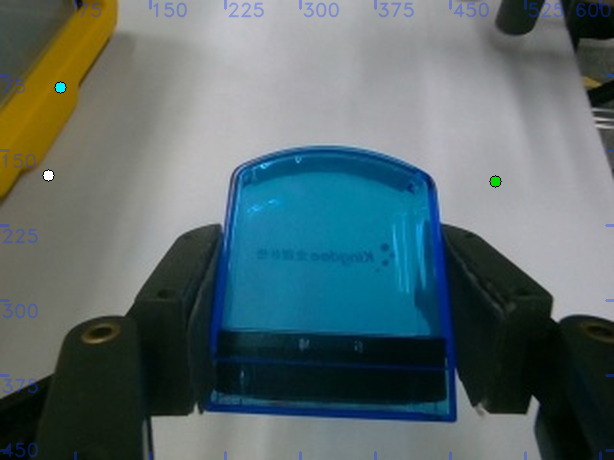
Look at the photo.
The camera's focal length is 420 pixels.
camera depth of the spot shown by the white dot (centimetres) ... 21.2
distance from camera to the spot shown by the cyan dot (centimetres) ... 22.3
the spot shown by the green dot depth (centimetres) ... 23.4
